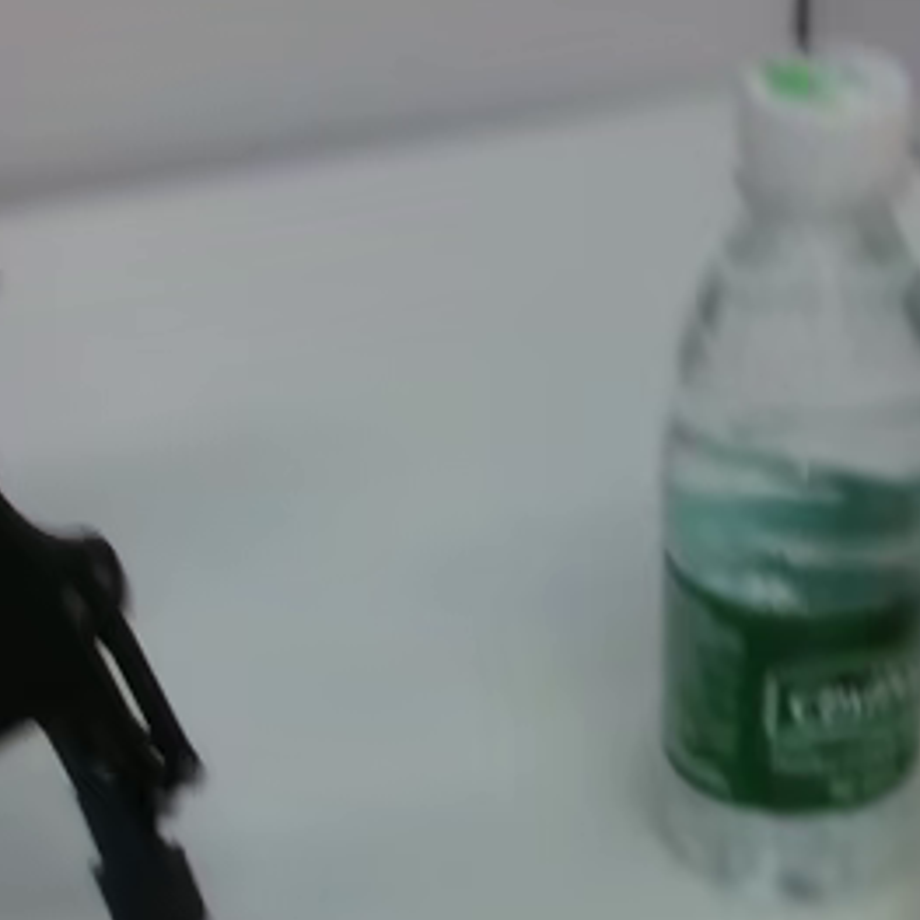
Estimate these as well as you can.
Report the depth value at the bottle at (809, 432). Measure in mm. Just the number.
416
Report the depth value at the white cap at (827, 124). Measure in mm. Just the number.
382
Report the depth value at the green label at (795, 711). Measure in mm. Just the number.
447
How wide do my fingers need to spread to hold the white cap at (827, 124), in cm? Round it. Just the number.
3
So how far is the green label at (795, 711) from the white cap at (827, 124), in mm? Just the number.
122
